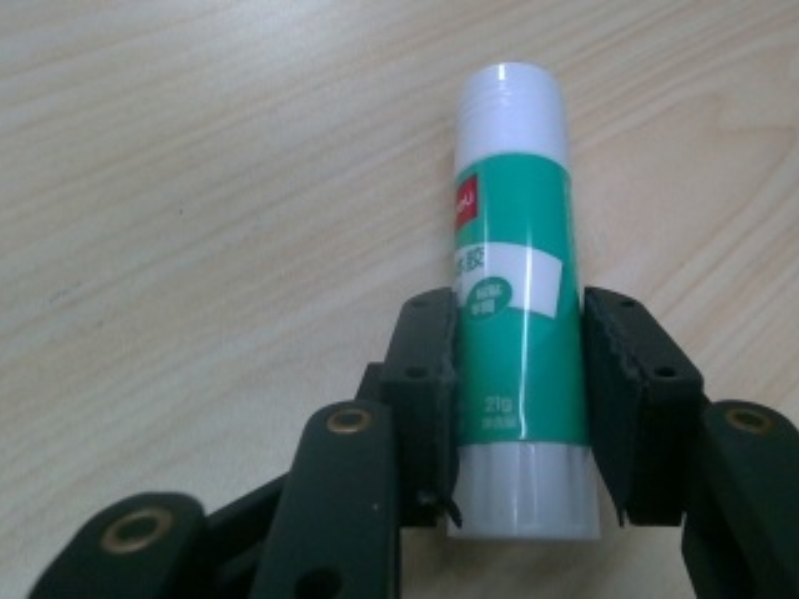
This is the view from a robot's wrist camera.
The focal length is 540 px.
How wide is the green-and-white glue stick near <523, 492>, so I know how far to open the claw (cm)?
2.1 cm.
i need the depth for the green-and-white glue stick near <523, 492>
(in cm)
7.9 cm.
